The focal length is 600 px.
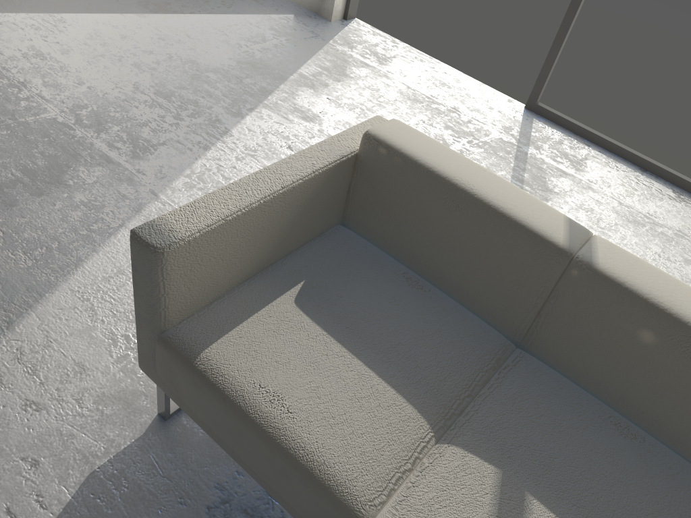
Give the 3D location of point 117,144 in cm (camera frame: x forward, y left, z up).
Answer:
(230, 88, 44)

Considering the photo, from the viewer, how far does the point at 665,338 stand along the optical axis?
1171mm

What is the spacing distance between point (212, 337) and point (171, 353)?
0.09m

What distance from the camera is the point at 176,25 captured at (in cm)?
315

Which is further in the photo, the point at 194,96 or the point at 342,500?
the point at 194,96

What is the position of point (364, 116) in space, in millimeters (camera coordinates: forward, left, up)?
(2825, -88, 674)

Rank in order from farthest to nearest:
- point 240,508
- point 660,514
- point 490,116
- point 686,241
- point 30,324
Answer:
point 490,116
point 686,241
point 30,324
point 240,508
point 660,514

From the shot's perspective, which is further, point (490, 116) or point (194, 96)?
point (490, 116)

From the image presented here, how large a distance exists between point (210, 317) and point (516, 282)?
0.68 m

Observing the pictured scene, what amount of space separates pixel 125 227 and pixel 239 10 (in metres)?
1.98

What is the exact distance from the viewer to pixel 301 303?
4.48ft

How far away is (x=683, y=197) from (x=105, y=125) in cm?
261

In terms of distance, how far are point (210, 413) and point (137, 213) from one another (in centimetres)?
104

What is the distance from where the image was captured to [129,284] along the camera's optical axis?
1808 mm

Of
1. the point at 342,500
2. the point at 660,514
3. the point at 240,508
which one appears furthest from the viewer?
the point at 240,508

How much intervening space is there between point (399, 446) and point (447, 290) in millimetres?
466

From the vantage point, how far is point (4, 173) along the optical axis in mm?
2063

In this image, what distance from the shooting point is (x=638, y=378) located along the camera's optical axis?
4.09ft

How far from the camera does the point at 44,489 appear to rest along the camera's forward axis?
133cm

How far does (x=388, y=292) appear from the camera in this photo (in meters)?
1.45

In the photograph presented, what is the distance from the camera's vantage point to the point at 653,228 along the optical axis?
2588mm

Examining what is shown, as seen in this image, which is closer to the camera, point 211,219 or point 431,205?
point 211,219

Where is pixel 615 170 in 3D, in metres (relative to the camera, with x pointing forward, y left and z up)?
(2.90, -1.31, 0.43)
